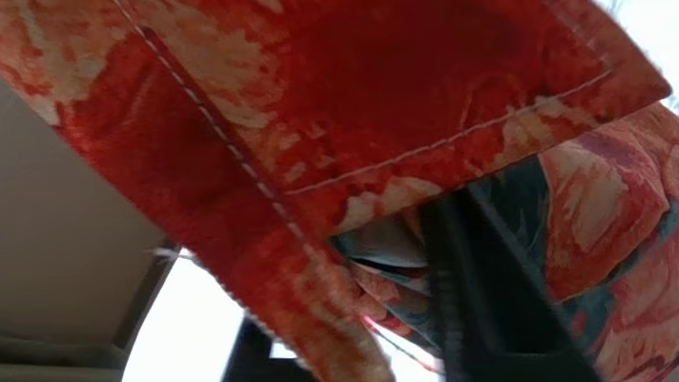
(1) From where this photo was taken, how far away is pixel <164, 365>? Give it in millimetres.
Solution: It's about 876 mm away.
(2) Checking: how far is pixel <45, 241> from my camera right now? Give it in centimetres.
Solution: About 152.1 cm.
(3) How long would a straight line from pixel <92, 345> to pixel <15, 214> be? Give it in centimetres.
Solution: 42.4 cm
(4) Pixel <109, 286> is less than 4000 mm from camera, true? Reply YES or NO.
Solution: YES
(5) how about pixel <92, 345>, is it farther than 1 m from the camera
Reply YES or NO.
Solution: YES
